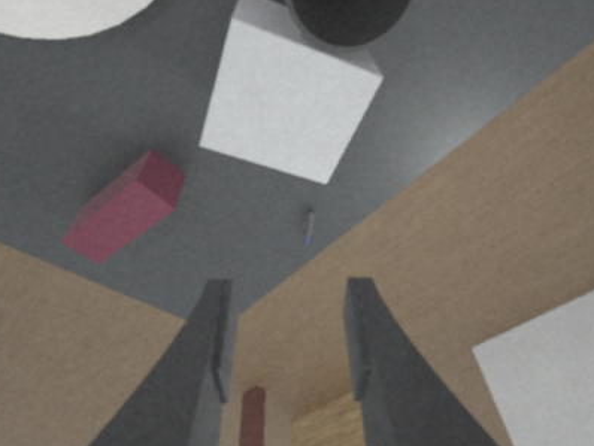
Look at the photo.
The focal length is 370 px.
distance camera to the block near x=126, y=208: 0.31 m
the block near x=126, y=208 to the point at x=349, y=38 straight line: 0.22 m
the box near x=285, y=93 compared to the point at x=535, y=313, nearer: the box near x=285, y=93
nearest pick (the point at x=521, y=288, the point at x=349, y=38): the point at x=349, y=38
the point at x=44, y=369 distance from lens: 2.11 m
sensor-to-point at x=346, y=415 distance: 2.36 m
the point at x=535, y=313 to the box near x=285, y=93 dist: 2.14 m
